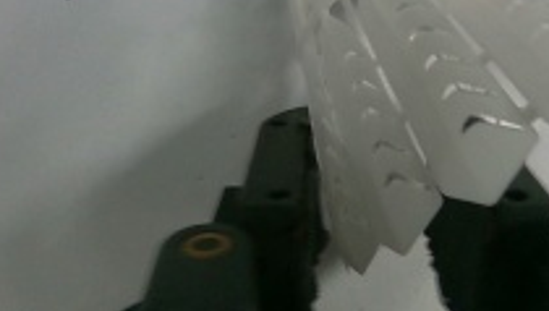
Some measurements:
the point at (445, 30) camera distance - 5.8 cm
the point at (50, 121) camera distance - 10.3 cm
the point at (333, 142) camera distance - 6.8 cm
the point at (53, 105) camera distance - 10.3 cm
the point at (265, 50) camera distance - 10.7 cm
